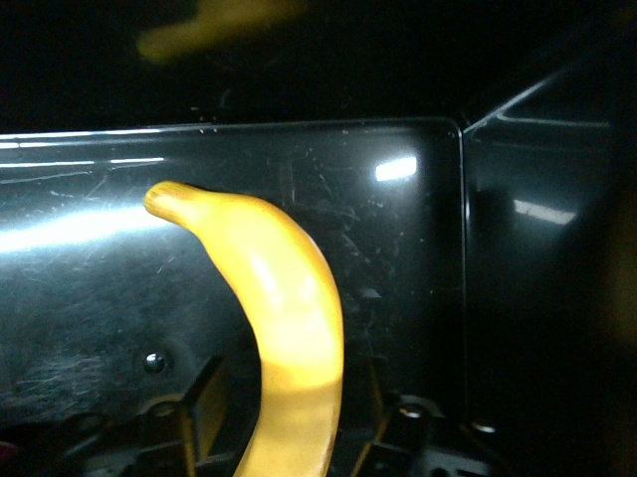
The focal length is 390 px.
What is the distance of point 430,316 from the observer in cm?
18.3

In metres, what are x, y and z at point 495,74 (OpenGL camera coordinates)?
(0.063, 0.061, -0.139)

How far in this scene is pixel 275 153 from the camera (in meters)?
0.175

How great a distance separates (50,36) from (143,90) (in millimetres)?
36

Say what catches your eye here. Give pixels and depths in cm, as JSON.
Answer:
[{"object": "banana", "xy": [289, 339], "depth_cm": 13.3}]

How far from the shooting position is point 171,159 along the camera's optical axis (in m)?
0.173

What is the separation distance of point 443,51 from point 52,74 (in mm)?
127

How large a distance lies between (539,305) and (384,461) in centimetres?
8.6

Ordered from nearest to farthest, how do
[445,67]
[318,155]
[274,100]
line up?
1. [445,67]
2. [274,100]
3. [318,155]

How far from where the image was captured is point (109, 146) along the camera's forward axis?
17.1cm

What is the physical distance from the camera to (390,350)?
0.183 m

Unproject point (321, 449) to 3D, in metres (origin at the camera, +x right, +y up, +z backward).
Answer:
(0.000, -0.069, -0.128)

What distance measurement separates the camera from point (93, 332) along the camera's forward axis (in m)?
0.177

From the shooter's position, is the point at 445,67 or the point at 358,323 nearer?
the point at 445,67

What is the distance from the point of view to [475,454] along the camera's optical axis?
99 mm

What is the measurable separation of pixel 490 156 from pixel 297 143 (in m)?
0.083

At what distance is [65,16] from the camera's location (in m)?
0.098

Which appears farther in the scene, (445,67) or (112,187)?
(112,187)
